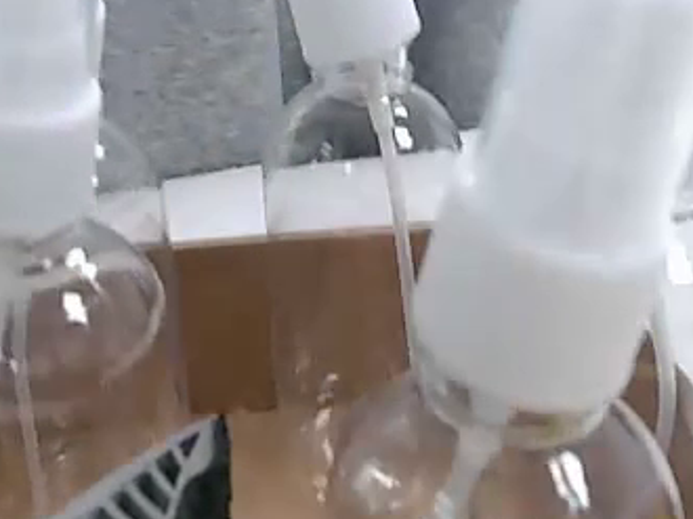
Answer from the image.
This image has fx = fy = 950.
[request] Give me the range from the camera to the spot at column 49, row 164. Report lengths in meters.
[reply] 0.138 m.
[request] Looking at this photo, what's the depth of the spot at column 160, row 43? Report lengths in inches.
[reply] 14.9 in.
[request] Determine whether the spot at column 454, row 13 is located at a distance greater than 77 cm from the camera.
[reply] No.
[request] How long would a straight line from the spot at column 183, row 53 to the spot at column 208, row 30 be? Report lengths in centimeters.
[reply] 1.4 cm.
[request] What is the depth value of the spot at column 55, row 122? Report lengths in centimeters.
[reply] 13.5 cm.
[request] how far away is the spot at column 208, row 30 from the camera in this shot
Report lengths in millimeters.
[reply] 383 mm.
